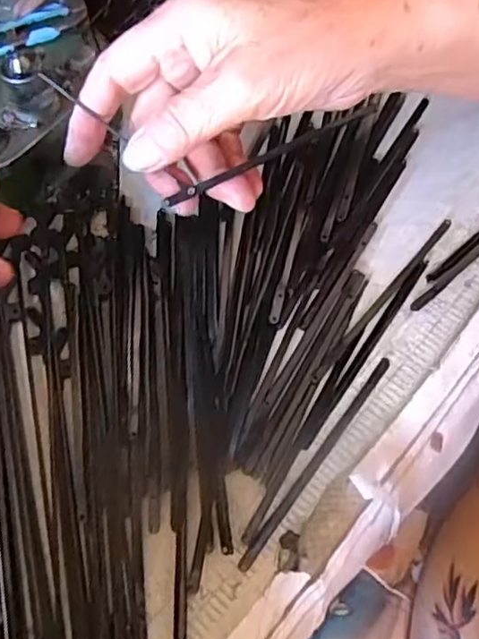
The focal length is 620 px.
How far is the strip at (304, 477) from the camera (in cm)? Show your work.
Endpoints: (386, 358), (241, 569)
Physical size ≈ 10.0 cm
Apparent size = √((386 − 241)² + (569 − 358)²) = 256 px
Distance from the camera = focal length × physical size / apparent size = 620 × 10.0 / 256 = 24.2 cm
